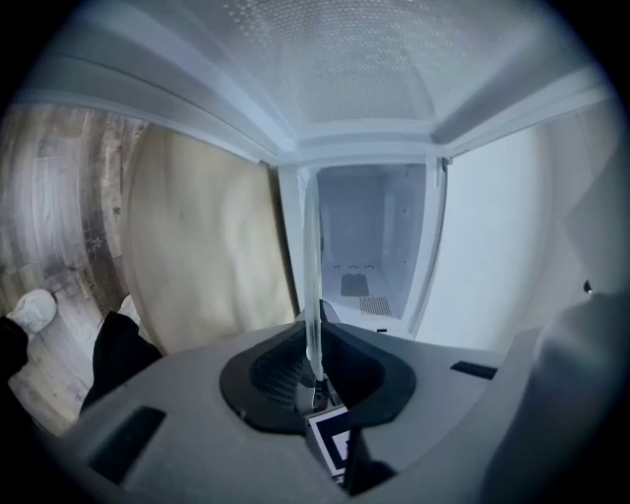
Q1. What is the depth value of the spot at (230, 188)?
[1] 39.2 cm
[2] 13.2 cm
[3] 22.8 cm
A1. 2

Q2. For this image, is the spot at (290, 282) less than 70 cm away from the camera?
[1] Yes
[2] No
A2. 1

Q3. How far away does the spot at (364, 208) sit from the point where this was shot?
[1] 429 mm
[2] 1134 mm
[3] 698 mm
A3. 1

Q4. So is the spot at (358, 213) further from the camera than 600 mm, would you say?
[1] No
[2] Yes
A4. 1

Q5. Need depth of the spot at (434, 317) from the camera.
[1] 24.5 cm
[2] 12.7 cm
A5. 1

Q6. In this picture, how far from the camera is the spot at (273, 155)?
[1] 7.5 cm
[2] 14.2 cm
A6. 2

